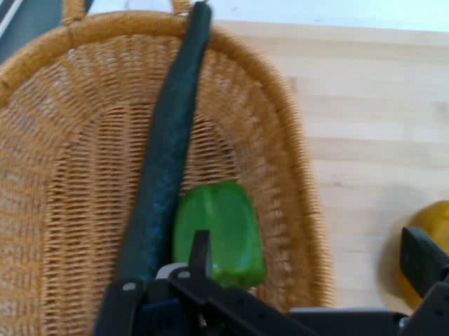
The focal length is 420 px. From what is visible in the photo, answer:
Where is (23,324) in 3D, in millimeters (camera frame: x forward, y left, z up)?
(330, 155, -121)

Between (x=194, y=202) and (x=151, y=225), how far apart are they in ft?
0.119

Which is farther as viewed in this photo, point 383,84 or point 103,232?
point 383,84

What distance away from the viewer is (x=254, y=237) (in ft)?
1.005

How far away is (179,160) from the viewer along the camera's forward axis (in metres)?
0.333

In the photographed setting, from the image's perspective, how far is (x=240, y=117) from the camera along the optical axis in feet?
1.303

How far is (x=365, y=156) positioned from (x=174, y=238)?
0.683 ft

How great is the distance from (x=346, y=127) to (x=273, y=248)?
0.153 m

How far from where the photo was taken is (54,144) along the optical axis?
38.9 centimetres

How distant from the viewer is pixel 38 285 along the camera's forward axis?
1.126 feet

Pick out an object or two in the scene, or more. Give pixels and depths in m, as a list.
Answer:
- pepper [221, 224]: 0.307 m
- cucumber [169, 155]: 0.328 m
- potato [431, 217]: 0.336 m

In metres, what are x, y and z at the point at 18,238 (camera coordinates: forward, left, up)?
(0.350, 0.168, -0.058)

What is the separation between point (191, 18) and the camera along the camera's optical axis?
352 millimetres

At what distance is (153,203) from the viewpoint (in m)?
0.321

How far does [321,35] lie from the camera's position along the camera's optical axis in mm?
471

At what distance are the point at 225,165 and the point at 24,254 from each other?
18.5cm

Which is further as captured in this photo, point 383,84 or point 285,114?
point 383,84

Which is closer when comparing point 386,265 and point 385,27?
point 386,265
